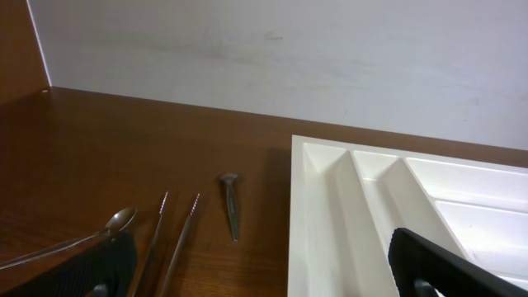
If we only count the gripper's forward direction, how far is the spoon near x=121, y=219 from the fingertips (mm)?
Ignoring sideways offset, the spoon near x=121, y=219 is ahead of the fingertips along the gripper's pointing direction by 169 millimeters.

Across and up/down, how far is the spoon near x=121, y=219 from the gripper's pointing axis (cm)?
In the end effector's frame, pointing the fingers straight at the spoon near x=121, y=219 calls for a shift of 16.5 centimeters left and 13.5 centimeters down.

